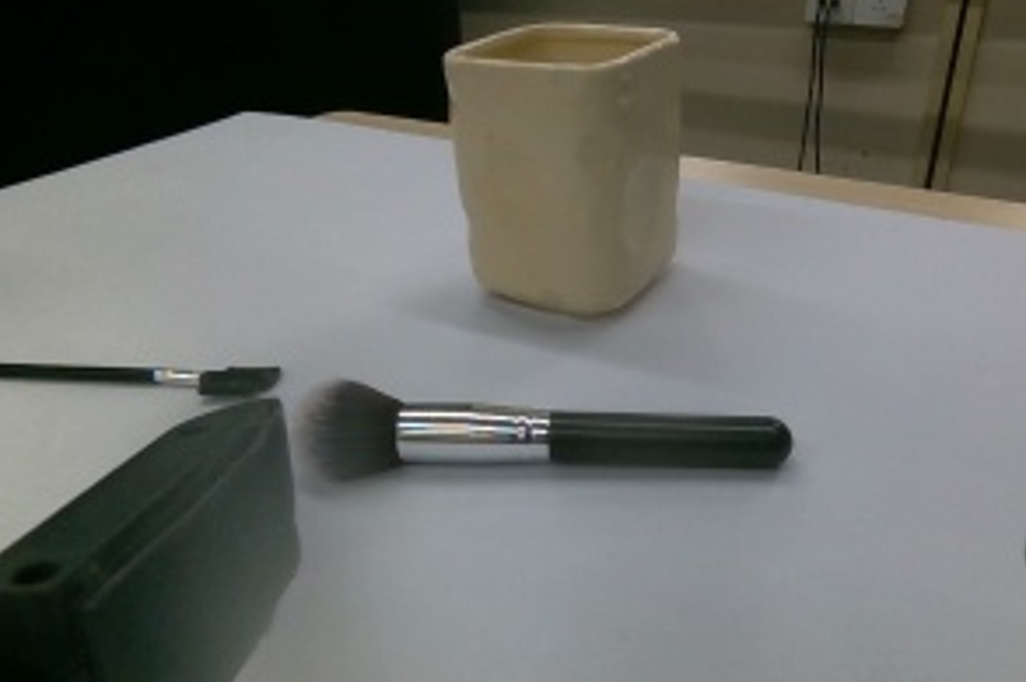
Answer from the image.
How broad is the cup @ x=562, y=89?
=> approx. 94 millimetres
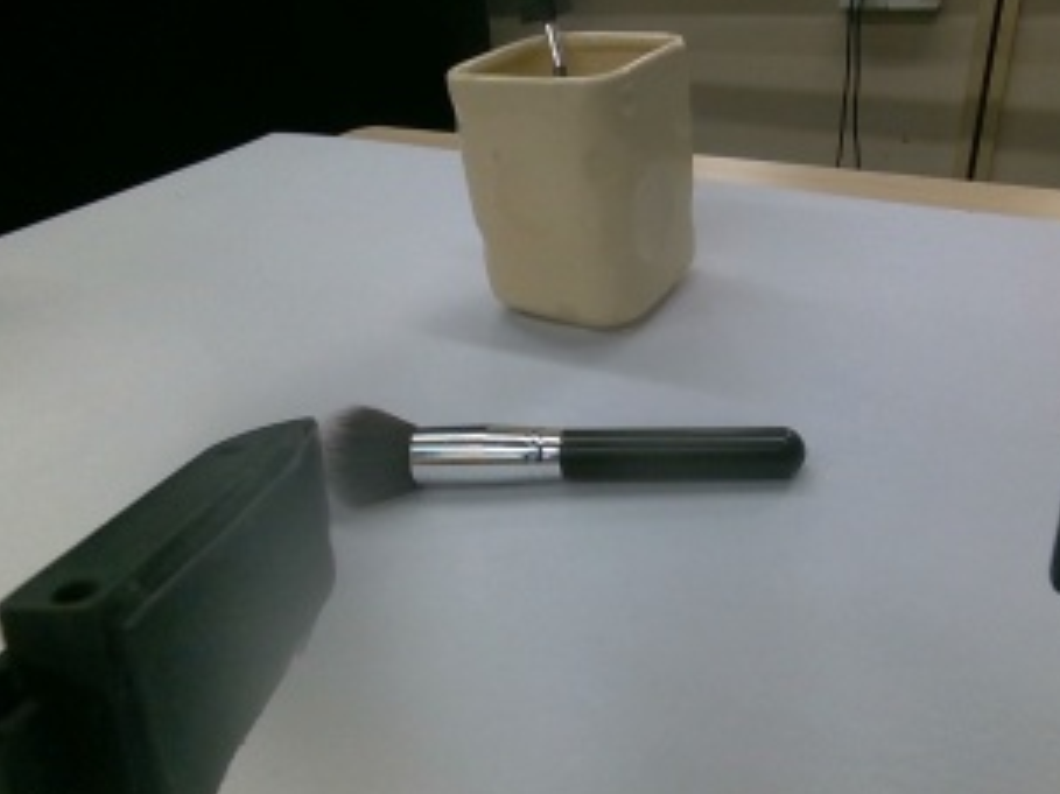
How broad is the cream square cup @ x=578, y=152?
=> approx. 97 millimetres
